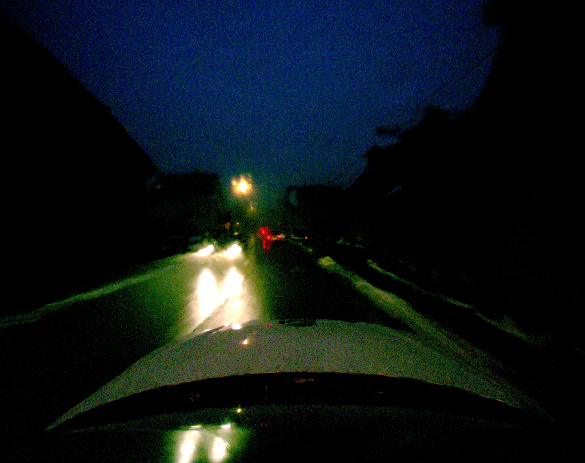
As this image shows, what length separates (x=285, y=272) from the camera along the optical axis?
893 cm

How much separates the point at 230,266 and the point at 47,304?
5892mm

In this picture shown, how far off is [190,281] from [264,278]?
91.5 inches

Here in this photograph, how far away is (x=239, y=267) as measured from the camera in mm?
10254

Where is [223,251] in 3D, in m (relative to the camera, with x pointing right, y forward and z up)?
(-3.59, 12.12, -1.02)

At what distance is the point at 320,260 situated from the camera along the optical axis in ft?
36.6

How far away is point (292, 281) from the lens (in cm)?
722

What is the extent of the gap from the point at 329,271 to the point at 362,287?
256cm

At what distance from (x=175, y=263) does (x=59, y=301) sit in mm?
5884

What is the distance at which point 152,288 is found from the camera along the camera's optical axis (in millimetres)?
6520

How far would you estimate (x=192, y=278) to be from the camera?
25.4 feet

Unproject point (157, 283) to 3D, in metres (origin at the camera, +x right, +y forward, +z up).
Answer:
(-4.10, 7.04, -1.56)

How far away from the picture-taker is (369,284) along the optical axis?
650 cm

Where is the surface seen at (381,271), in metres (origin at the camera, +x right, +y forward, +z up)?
(3.52, 9.07, -1.54)

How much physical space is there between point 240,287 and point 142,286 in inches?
113

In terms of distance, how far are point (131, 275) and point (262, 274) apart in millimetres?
4384

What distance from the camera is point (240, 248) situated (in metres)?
12.4

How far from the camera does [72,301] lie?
17.2 feet
